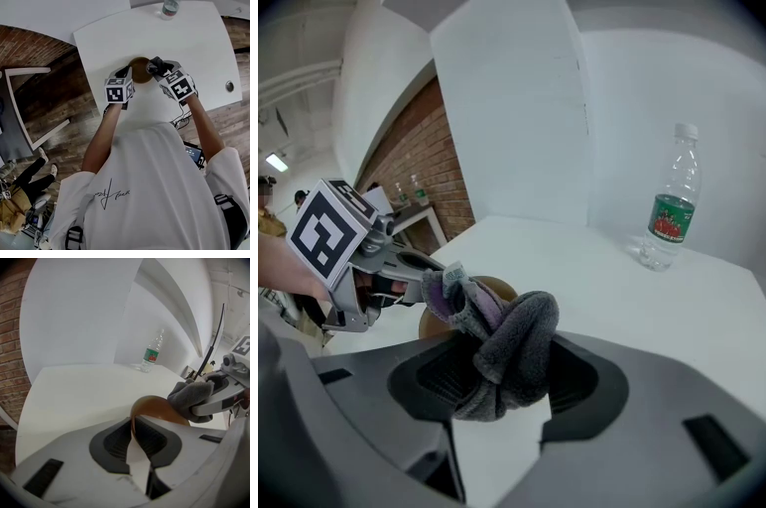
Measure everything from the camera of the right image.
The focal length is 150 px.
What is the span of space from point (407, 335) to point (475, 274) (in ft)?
0.514

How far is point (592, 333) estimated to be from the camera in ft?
0.515

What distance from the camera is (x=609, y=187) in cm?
27.1

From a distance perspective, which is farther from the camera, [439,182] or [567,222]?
[439,182]

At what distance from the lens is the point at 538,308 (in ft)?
0.305

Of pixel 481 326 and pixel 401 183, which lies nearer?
pixel 481 326

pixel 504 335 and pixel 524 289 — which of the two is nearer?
pixel 504 335

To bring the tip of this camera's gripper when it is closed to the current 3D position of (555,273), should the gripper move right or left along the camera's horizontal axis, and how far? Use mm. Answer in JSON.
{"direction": "right", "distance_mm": 84}

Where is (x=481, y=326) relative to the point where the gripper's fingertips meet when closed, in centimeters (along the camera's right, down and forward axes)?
(-0.7, -0.9, -2.1)

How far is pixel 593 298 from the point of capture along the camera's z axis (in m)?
0.192

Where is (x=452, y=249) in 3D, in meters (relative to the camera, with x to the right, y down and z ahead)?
(-0.150, -0.011, 0.365)

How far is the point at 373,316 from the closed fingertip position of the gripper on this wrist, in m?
0.146

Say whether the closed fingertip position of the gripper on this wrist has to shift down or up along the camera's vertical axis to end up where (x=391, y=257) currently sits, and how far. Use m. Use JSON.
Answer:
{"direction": "up", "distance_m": 0.050}

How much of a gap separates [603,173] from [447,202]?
92.1 cm

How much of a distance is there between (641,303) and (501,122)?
0.464 m

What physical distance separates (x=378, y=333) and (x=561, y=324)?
11.86 inches

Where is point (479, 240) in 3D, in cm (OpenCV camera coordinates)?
(-8.2, -3.4, 37.6)

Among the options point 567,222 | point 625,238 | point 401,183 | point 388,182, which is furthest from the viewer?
point 388,182

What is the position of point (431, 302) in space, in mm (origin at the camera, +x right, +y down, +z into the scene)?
(-55, 33, 93)

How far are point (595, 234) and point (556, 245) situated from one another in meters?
0.098

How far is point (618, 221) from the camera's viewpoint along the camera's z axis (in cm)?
29.9

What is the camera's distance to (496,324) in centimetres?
8.8

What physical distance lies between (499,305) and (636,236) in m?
0.343

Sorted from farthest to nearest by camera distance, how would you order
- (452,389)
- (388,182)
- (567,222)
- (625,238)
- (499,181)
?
(388,182), (499,181), (567,222), (625,238), (452,389)

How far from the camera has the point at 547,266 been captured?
26.0cm

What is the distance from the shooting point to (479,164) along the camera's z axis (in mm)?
412

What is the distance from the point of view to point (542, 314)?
9.3 cm
